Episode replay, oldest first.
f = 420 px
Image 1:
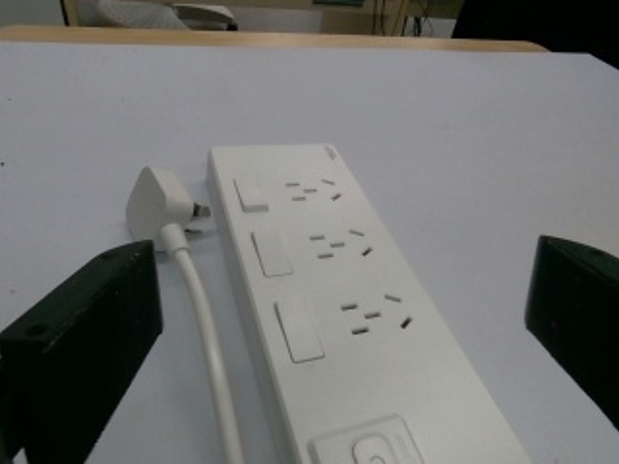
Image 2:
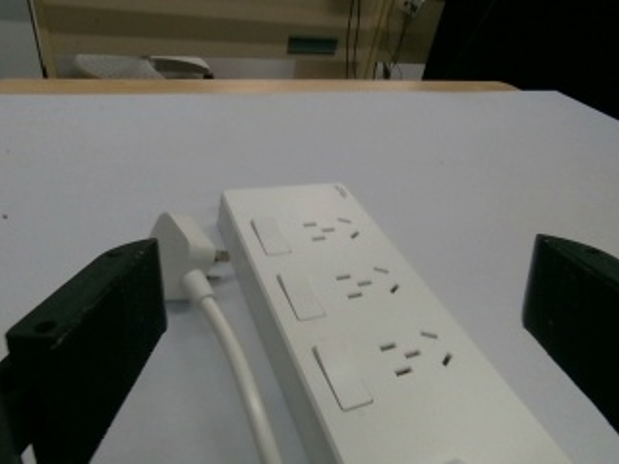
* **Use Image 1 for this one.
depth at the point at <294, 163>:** 26.3 centimeters
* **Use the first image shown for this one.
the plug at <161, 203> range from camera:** 20.5 centimeters
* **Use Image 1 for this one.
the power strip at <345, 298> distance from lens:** 19.4 centimeters
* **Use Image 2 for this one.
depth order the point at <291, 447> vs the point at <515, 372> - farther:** the point at <515, 372>
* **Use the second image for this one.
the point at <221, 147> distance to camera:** 34.9 centimeters
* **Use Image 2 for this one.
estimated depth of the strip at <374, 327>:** 19.2 centimeters
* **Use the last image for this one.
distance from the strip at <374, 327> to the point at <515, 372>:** 8.8 centimeters
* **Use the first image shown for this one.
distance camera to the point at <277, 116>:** 35.0 centimeters
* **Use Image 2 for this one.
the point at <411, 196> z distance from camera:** 34.5 centimeters
